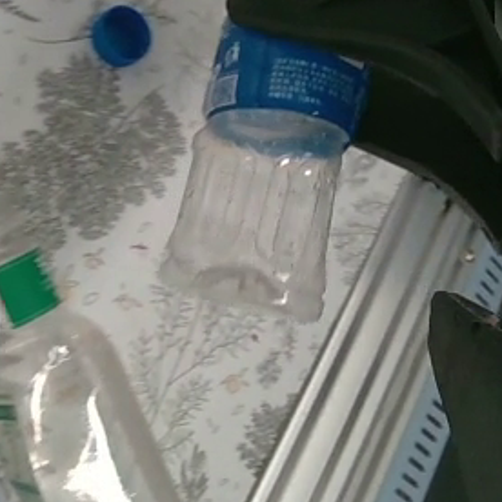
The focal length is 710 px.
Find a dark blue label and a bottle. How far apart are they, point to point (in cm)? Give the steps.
Dark blue label: pixel (264, 71), depth ~ 25.7 cm
Bottle: pixel (284, 102), depth ~ 25.5 cm
Offset across the image ~ 1.3 cm
Depth offset = 25.7 - 25.5 = 0.2 cm
Straight-line distance = sqrt(offset across the image**2 + depth offset**2) = sqrt(1.3**2 + 0.2**2) = 1.3 cm
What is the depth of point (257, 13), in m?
0.26
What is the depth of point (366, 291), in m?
0.47
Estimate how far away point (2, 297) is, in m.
0.30
